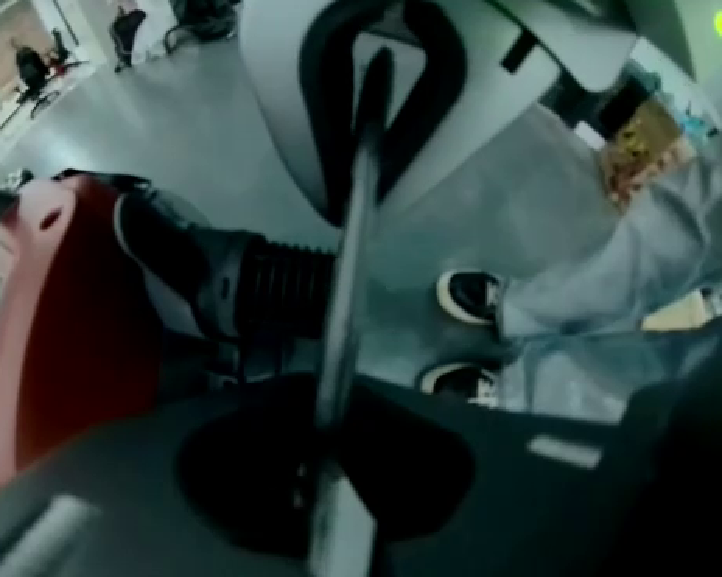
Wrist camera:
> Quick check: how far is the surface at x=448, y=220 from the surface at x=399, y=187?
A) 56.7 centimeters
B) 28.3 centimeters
A
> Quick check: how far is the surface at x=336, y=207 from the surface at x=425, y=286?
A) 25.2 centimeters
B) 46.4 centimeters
B
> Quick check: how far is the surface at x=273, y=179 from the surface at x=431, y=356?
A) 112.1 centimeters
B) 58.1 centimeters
B
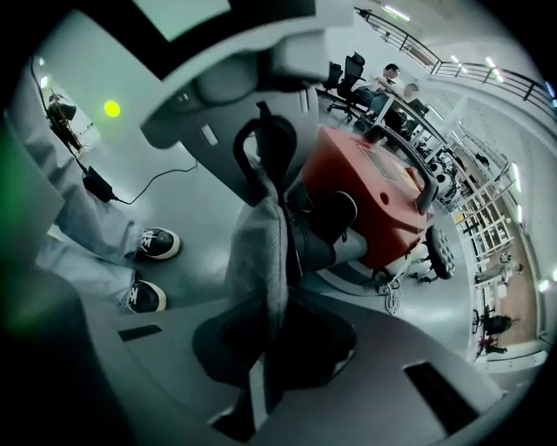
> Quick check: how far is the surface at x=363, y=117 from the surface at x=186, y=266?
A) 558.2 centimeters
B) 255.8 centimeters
B
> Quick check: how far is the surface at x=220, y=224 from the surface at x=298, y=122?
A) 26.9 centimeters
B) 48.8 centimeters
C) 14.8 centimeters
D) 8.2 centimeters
B
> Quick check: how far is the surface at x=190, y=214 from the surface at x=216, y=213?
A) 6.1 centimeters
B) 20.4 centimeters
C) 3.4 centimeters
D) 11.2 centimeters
D
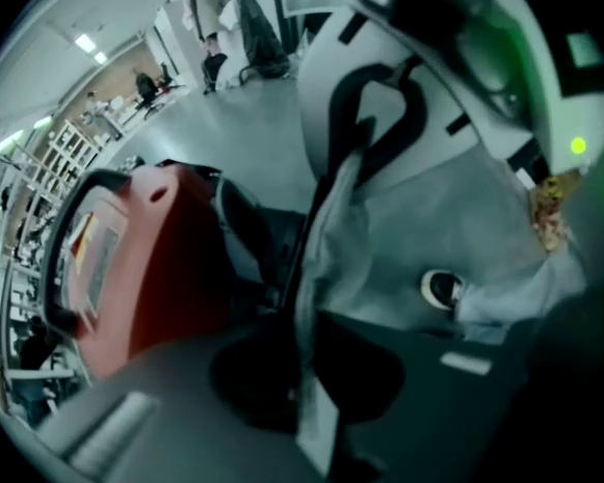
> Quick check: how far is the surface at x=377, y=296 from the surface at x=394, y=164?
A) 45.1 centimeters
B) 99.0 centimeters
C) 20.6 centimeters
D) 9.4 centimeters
A
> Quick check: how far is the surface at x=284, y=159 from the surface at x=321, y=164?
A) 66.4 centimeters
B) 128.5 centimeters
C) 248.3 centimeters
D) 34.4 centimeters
A
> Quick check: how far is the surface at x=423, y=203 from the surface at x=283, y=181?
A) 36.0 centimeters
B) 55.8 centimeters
B
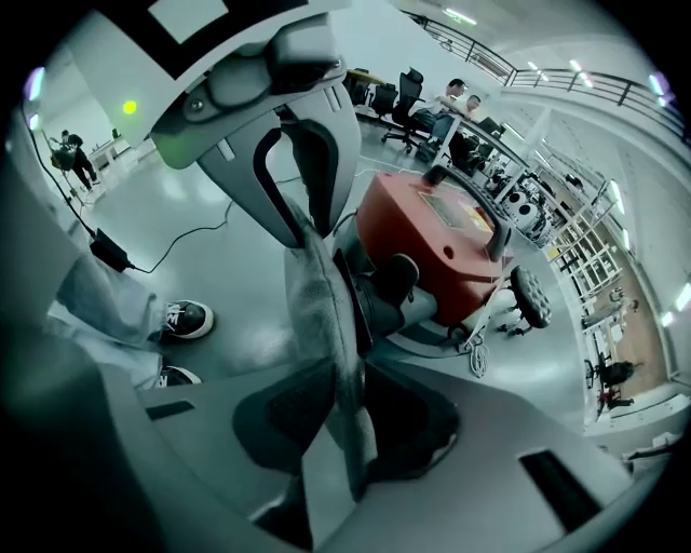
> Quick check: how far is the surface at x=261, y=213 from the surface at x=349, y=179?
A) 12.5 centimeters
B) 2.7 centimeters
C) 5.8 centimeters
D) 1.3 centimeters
C
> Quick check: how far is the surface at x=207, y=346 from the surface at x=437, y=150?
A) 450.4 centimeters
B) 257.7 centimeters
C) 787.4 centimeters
B
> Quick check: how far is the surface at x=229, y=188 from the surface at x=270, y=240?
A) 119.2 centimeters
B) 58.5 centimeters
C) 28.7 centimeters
B
